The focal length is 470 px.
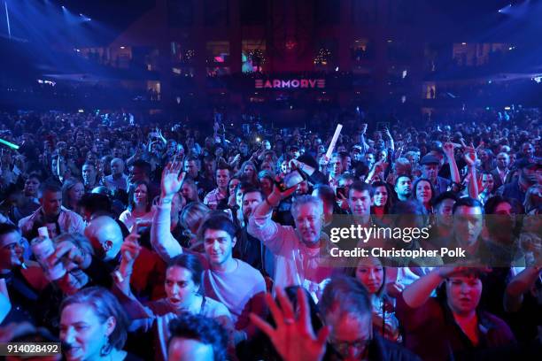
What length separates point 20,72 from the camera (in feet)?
67.6

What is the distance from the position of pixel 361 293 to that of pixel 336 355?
301mm

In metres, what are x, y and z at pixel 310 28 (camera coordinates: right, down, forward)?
(2.29, -8.82, 27.58)

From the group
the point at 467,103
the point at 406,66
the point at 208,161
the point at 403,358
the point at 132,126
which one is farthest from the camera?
the point at 406,66

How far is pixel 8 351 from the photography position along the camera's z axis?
7.06 feet

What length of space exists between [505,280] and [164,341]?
210cm

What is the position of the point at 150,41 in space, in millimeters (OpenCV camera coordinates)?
(-7579, -8745, 29766)

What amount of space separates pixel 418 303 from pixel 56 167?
6498 millimetres

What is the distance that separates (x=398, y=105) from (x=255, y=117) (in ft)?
26.8

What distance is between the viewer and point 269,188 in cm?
518

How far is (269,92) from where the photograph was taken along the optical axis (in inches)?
963

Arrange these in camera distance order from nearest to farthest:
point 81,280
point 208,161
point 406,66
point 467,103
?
1. point 81,280
2. point 208,161
3. point 467,103
4. point 406,66

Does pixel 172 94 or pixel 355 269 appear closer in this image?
pixel 355 269

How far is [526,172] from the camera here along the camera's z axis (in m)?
5.26

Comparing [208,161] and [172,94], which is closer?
[208,161]

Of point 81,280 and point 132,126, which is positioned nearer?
point 81,280

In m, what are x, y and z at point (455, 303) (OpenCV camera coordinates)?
(0.95, 0.64, 2.45)

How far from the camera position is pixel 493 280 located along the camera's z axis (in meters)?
2.95

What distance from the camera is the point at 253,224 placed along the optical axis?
3.24 metres

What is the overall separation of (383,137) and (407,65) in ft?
52.7

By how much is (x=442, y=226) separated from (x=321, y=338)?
9.02 feet

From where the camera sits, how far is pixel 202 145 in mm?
13398

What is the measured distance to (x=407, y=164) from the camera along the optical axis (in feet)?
20.3
